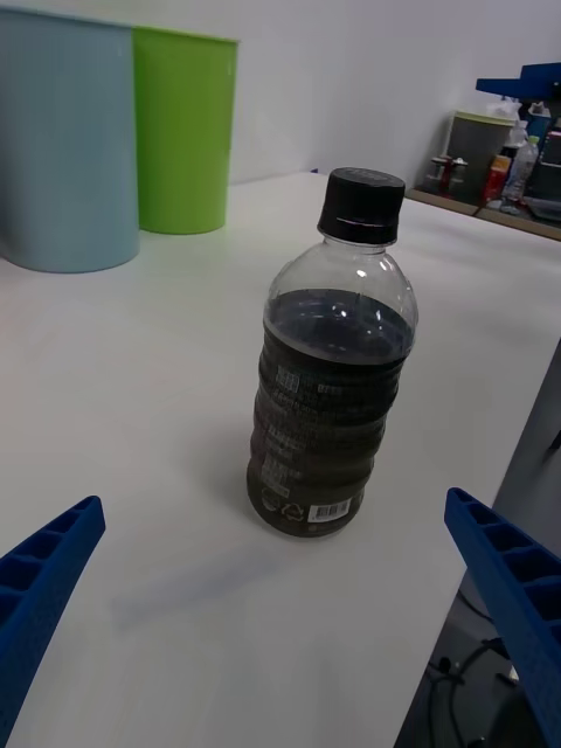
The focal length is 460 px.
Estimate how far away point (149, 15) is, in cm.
59.5
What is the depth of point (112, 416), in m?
0.316
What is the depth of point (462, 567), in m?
0.252
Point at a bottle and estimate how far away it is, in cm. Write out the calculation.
Position in the image: (334, 385)
Endpoints: (263, 341), (403, 366)
Apparent size = sqrt((403 - 263)^2 + (366 - 341)^2) = 142 px
True size ≈ 6.3 cm
Depth = focal length * true size / apparent size = 460 * 6.3 / 142 = 20.4 cm
